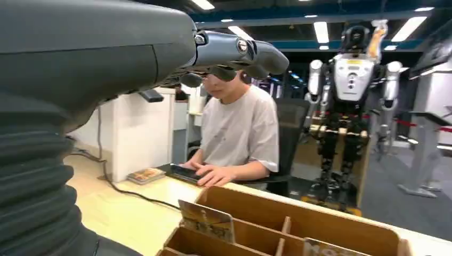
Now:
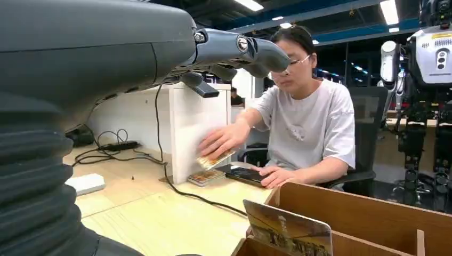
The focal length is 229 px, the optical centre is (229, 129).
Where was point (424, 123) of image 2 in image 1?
[337, 131]
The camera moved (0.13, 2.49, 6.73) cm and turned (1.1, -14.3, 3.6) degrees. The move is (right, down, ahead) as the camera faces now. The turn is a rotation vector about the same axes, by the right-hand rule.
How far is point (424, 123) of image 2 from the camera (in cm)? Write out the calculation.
Same point in image 1: (337, 131)
Lens distortion: small
With the camera's turn undone = (337, 131) rotated by (-1.1, 14.3, -3.6) degrees = (418, 126)
Disparity in x = 418 - 424 = -6 px, too small to triangulate
Estimated depth ≈ 150.1 cm
